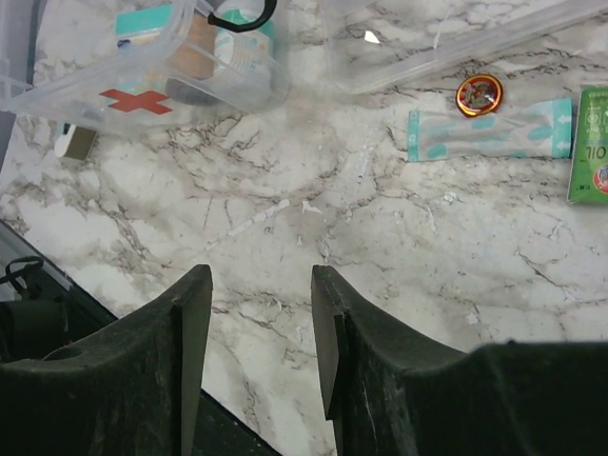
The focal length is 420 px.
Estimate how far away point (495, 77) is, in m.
0.243
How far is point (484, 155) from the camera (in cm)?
24.4
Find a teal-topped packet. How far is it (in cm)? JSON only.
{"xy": [536, 131], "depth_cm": 22.4}
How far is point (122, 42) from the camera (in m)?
0.399
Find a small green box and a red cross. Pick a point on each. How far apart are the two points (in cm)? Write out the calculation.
Small green box: at (592, 175), depth ≈ 19.9 cm
Red cross: at (148, 101), depth ≈ 32.3 cm
Offset in the image plane ≈ 26.5 cm
Depth offset = 32.3 - 19.9 = 12.4 cm
Straight-line distance = √(offset in the image plane² + depth offset²) = √(26.5² + 12.4²) = 29.3 cm
